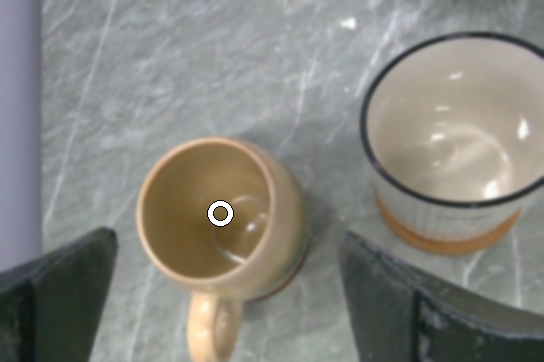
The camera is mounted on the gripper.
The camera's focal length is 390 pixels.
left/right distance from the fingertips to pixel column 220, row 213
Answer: Left by 1.0 centimeters.
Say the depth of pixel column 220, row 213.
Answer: Approx. 29.3 centimeters.
